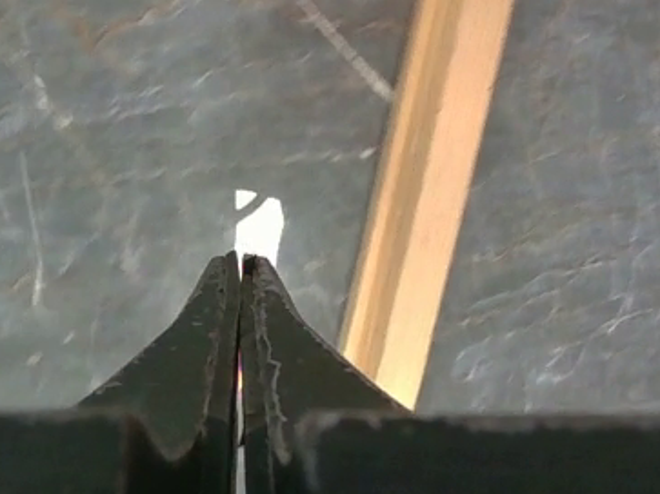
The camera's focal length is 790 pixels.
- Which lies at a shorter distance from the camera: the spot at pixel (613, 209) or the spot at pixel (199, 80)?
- The spot at pixel (199, 80) is closer.
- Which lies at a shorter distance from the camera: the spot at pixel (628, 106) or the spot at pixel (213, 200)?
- The spot at pixel (213, 200) is closer.
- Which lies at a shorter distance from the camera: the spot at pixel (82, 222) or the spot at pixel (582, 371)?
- The spot at pixel (82, 222) is closer.
